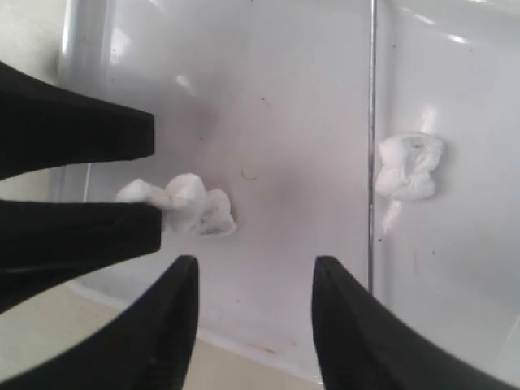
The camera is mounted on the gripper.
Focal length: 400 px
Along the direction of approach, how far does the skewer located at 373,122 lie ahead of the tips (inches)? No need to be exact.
Still 3 inches.
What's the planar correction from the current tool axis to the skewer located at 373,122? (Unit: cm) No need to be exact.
Shift 5 centimetres to the right and 3 centimetres up.
